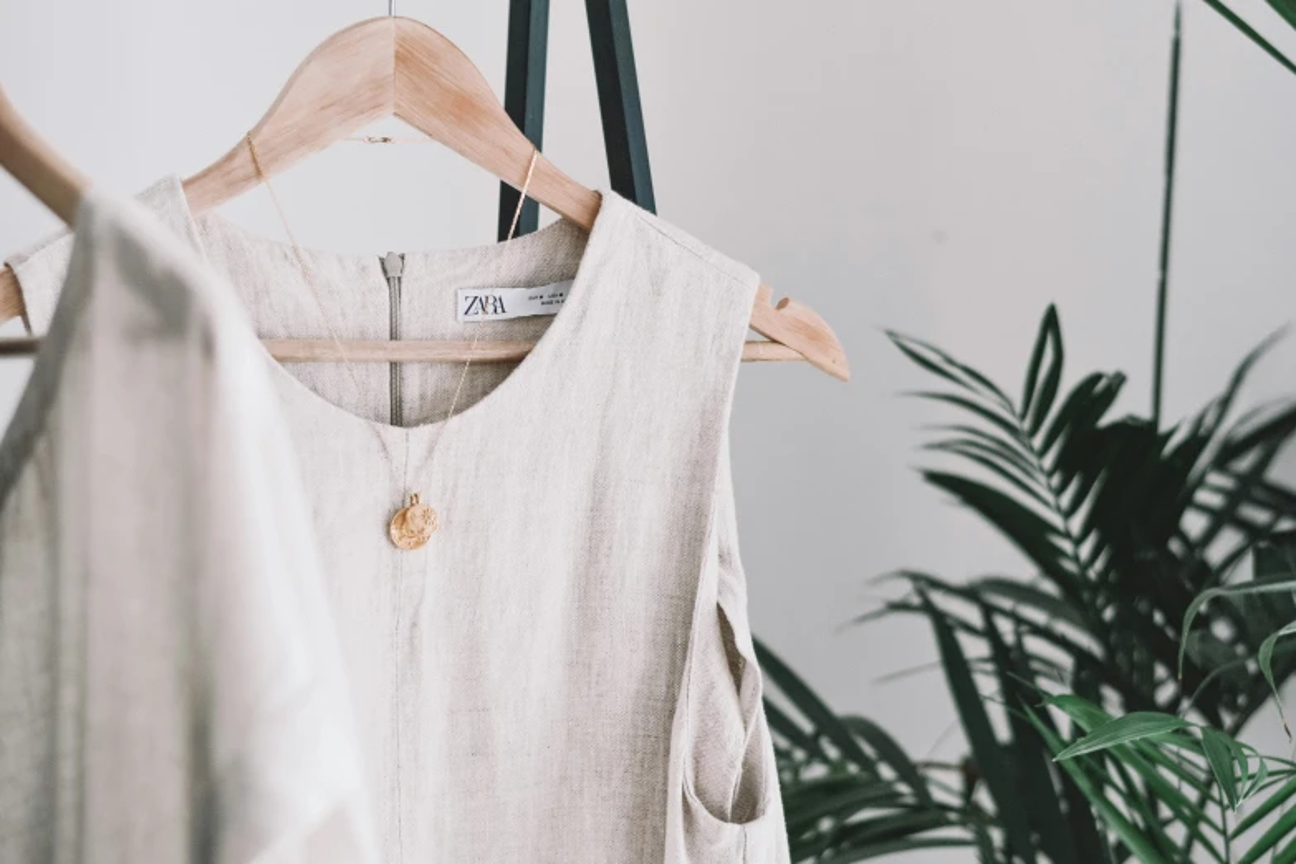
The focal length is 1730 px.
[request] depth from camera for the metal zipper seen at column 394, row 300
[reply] Approx. 883 mm
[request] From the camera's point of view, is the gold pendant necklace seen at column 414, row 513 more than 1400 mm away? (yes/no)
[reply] No
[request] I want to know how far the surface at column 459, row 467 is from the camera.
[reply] Approx. 820 mm
